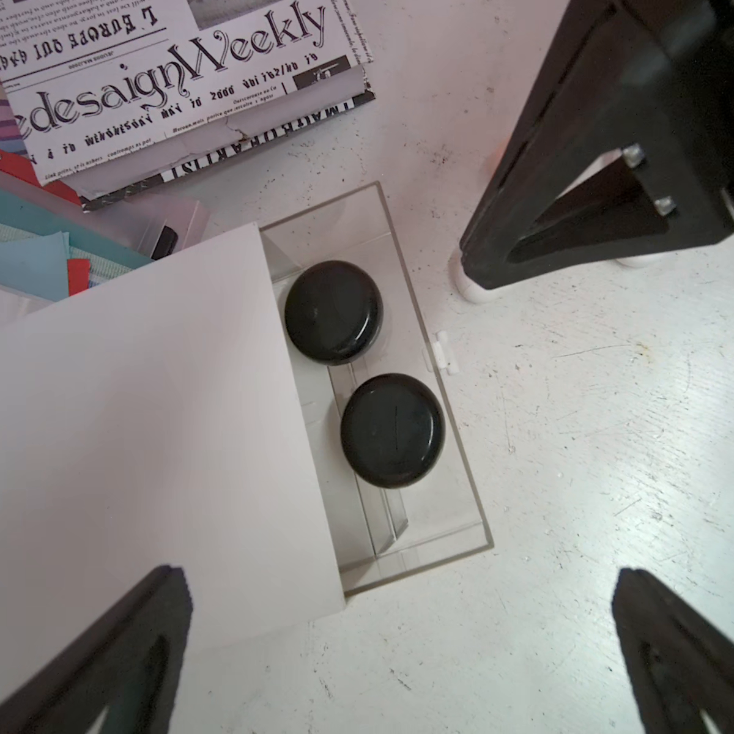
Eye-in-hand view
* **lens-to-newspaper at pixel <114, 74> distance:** 12 in
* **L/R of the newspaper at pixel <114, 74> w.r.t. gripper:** left
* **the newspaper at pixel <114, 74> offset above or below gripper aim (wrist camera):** up by 5 in
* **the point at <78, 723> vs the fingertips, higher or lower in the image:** lower
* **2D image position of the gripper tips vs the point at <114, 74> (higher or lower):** lower
